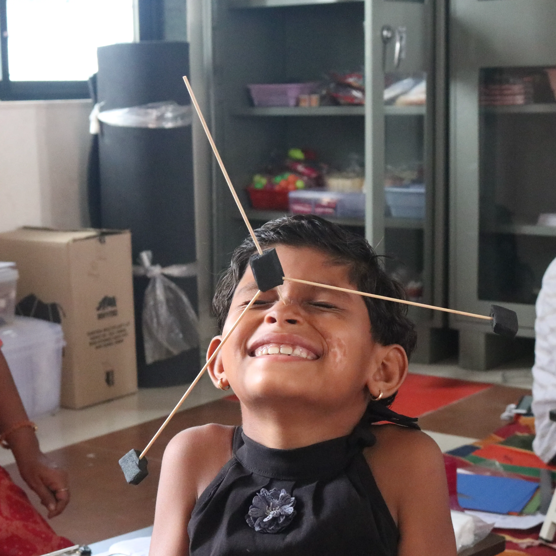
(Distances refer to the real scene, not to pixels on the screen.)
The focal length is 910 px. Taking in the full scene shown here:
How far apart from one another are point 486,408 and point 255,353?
2.22 metres

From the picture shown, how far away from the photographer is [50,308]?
10.1ft

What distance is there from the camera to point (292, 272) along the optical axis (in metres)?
0.93

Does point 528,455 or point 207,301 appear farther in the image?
point 207,301

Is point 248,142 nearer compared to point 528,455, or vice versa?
point 528,455

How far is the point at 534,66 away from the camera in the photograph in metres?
3.33

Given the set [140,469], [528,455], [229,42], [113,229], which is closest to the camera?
[140,469]

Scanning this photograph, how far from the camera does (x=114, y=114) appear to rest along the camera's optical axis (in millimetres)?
3293

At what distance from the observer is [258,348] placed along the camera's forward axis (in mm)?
896

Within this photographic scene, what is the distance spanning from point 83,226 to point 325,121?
1.36 metres

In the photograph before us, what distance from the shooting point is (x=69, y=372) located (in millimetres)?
3070

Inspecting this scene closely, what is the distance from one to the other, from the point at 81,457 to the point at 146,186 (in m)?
1.08

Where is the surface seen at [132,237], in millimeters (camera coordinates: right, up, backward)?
(-529, 146, -3305)

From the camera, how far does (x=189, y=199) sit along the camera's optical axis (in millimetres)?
3355

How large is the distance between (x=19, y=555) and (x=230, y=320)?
62cm

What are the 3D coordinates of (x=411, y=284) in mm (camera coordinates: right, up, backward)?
(538, -28, -3654)

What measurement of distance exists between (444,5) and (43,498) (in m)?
2.64

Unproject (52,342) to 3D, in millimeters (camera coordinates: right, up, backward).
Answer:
(-742, -212, -2979)

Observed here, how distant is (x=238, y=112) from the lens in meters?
4.02

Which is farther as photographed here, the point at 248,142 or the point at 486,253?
the point at 248,142

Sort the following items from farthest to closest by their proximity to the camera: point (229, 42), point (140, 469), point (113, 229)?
point (229, 42)
point (113, 229)
point (140, 469)

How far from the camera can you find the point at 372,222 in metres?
3.34

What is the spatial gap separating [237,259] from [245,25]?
3.28 meters
